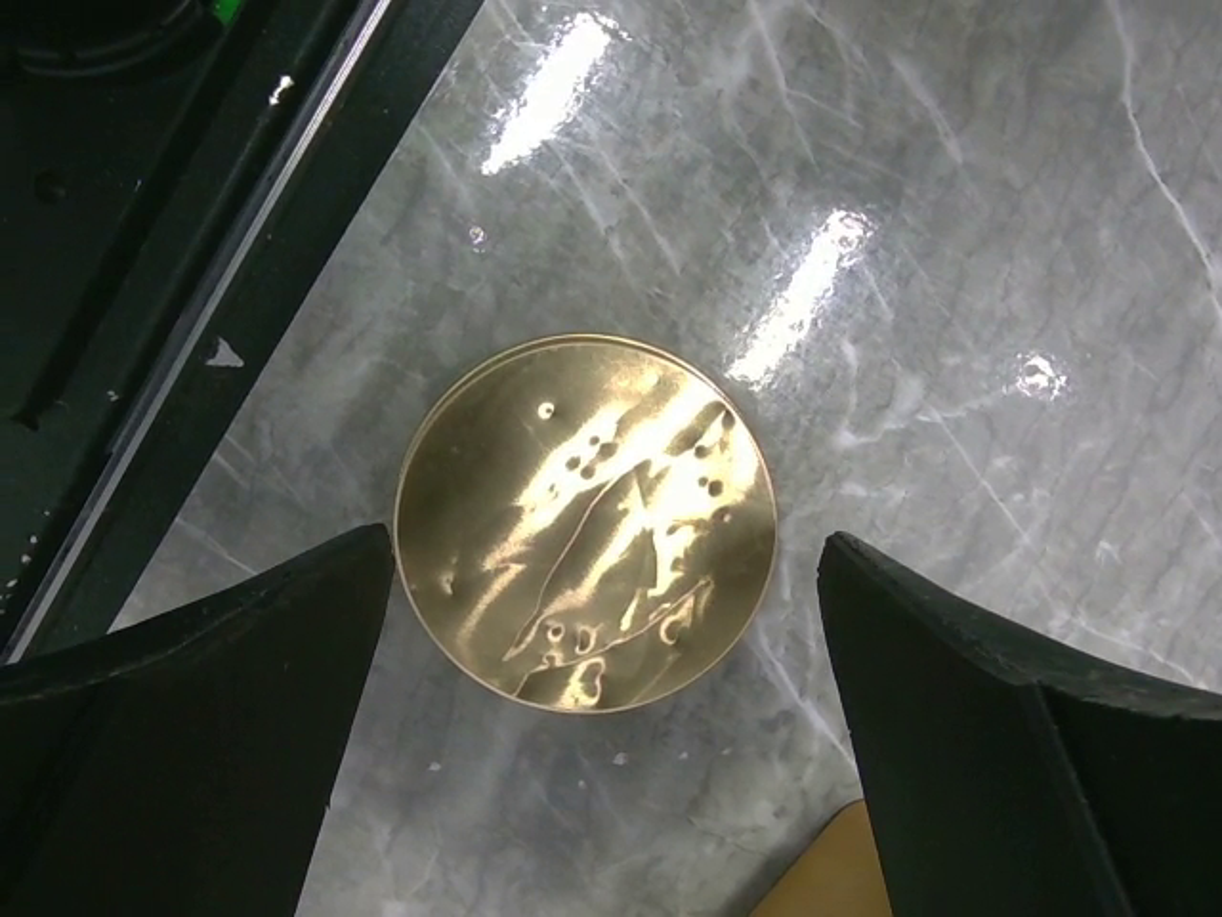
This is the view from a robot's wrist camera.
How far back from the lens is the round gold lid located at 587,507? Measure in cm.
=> 16.1 cm.
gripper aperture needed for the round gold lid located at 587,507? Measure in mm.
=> 81 mm.
